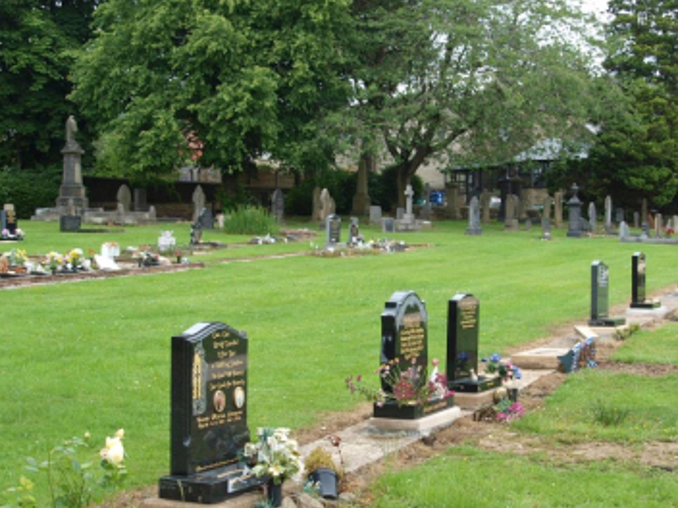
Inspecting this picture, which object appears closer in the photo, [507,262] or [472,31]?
[507,262]

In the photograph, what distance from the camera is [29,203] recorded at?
4454 centimetres

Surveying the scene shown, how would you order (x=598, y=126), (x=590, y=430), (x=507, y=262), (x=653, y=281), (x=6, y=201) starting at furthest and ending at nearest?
(x=598, y=126) > (x=6, y=201) > (x=507, y=262) > (x=653, y=281) > (x=590, y=430)

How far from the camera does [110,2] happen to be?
138ft

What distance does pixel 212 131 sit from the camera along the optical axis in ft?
131

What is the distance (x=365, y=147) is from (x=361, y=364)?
30.5 m

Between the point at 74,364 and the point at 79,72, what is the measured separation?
32.7 metres

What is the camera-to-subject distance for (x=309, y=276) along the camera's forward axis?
2346cm

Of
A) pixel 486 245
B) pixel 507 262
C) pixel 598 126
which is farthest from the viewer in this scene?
pixel 598 126

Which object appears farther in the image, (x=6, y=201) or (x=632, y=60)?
(x=632, y=60)

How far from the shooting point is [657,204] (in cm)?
5211

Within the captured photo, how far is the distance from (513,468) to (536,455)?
585mm

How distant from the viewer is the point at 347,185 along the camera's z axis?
55163 millimetres

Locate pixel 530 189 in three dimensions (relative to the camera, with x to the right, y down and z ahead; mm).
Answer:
(11964, -4028, 65395)

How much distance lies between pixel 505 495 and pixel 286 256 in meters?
21.5

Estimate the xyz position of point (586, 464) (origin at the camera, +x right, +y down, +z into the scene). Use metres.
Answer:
(1.96, 1.67, 8.29)

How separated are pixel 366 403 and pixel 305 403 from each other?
655 millimetres

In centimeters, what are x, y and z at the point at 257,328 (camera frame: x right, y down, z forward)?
(-121, 110, 1568)

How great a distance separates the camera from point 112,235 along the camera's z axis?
1314 inches

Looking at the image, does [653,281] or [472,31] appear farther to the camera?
[472,31]

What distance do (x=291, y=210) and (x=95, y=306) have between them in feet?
118

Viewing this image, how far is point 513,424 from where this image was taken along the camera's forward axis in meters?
9.81

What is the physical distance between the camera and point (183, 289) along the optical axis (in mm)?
20279
